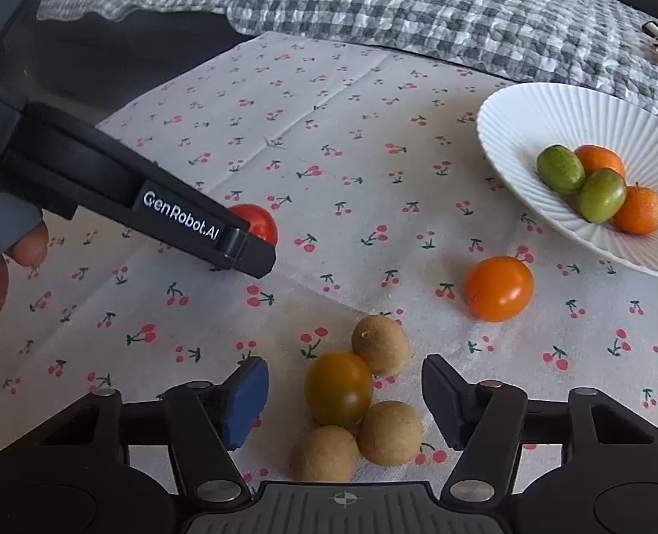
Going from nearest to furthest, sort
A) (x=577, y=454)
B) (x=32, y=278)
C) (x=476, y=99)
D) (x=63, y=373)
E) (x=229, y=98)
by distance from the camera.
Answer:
(x=577, y=454), (x=63, y=373), (x=32, y=278), (x=476, y=99), (x=229, y=98)

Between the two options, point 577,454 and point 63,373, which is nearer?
point 577,454

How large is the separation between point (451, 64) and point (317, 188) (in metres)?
0.243

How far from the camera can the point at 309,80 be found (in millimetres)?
397

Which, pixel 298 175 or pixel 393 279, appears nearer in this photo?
pixel 393 279

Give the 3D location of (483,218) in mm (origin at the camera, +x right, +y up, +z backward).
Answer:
(96, 30, -257)

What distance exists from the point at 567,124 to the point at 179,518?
1.155 feet

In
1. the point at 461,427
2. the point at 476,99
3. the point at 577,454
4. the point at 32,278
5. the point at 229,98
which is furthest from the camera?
the point at 229,98

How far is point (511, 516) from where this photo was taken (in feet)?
0.164

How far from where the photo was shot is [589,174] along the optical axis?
9.30 inches

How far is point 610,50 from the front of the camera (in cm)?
34.4

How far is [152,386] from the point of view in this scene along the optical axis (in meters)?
0.195

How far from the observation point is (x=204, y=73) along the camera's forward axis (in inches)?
16.93

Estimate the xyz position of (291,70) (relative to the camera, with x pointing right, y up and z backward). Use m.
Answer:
(-0.041, 0.204, -0.417)

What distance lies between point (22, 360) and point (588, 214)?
0.347 metres

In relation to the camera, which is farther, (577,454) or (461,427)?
(461,427)

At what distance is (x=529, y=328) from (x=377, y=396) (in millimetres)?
87

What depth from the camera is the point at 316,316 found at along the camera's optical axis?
0.218 m

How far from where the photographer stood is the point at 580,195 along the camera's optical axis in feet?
0.747

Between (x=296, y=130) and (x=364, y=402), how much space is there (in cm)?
23.8

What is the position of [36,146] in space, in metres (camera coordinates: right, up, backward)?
(-0.075, 0.030, -0.089)

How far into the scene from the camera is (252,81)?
40.5cm

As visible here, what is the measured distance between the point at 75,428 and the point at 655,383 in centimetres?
24.3
